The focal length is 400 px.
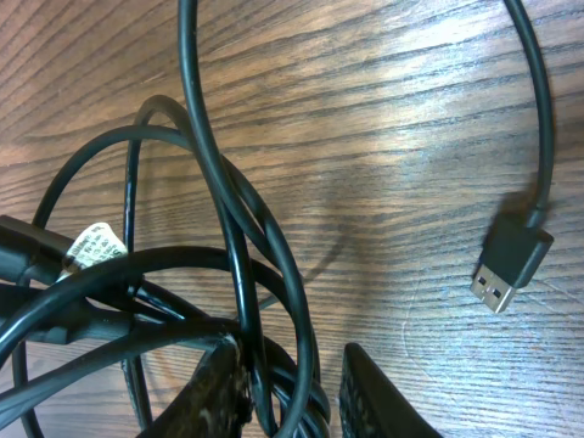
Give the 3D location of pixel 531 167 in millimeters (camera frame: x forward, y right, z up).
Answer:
(114, 71, 15)

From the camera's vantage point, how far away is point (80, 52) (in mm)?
189

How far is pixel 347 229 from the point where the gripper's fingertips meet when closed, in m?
0.07

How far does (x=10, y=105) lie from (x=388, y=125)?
22.3 cm

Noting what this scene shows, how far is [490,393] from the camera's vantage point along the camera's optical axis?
144mm

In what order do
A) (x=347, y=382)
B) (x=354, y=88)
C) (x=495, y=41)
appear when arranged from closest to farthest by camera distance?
(x=347, y=382), (x=495, y=41), (x=354, y=88)

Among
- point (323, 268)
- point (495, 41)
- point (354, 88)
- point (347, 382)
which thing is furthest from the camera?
point (323, 268)

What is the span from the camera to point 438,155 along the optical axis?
0.413 ft

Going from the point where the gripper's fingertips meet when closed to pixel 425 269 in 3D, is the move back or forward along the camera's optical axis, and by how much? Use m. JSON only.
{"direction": "forward", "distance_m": 0.046}

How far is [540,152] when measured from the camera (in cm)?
11.1

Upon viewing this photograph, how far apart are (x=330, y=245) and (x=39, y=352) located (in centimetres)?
29.7

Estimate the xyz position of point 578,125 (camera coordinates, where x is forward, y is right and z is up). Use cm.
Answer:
(10.5, 7.8, 2.6)

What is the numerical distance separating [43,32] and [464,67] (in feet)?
0.65

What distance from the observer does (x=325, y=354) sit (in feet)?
0.58

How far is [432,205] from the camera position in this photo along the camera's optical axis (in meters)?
0.13

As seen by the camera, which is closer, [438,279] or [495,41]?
[495,41]

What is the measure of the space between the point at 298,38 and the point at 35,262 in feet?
0.38

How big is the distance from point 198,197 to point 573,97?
0.14 metres

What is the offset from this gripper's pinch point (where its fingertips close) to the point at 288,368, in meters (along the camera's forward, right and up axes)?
(0.016, -0.002, -0.007)

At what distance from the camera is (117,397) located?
0.29m

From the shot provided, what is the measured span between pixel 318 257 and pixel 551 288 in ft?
0.27

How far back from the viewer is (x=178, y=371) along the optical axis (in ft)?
0.78

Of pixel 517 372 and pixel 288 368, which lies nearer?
pixel 288 368

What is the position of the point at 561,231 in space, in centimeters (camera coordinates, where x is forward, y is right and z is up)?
(11.6, 8.1, -0.4)

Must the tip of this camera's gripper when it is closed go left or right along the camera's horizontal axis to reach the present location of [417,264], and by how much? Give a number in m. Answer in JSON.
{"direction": "right", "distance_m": 0.044}

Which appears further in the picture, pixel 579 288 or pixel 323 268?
pixel 323 268

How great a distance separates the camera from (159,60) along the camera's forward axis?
0.17 m
